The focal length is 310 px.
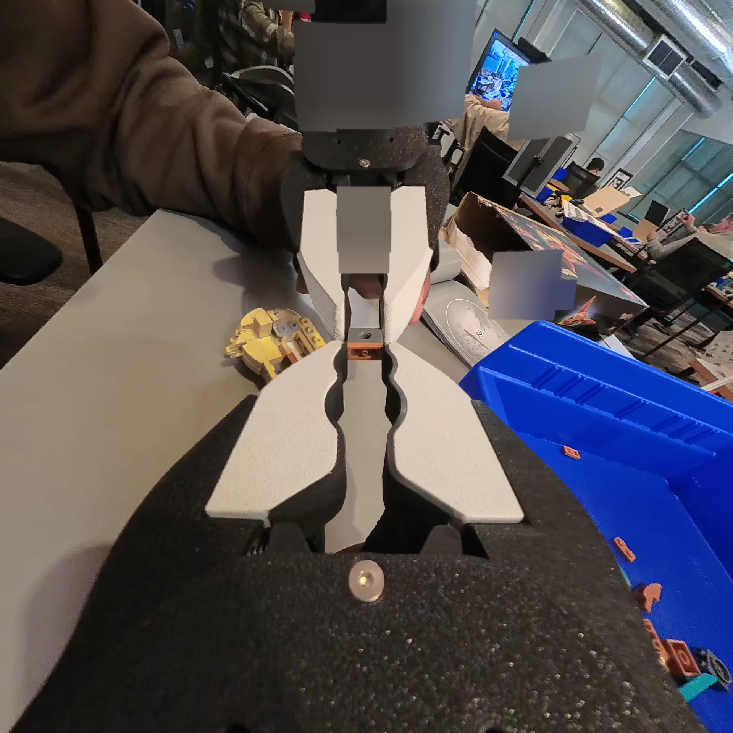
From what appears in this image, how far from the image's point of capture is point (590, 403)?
0.264 metres

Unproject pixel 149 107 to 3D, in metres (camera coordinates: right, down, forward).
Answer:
(-0.179, -0.214, 0.254)

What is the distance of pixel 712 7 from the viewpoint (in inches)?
134.55

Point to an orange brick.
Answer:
(364,354)

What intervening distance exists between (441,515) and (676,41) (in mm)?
7716

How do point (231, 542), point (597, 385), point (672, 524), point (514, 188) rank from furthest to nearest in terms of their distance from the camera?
1. point (514, 188)
2. point (672, 524)
3. point (597, 385)
4. point (231, 542)

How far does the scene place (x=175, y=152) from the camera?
0.267 meters

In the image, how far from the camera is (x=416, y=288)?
0.504 feet

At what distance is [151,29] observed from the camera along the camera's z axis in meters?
0.240

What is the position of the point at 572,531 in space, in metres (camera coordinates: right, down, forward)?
(0.041, 0.033, 0.062)

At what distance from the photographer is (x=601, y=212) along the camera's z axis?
232.8 cm

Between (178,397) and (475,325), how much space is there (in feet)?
1.057

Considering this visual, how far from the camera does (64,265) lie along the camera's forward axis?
1.121 m

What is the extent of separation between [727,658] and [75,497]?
41.6 cm

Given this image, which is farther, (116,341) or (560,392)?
(560,392)

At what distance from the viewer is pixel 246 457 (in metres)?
0.075

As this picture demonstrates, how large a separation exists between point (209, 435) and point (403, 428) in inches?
2.03

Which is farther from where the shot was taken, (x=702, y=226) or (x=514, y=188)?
(x=702, y=226)
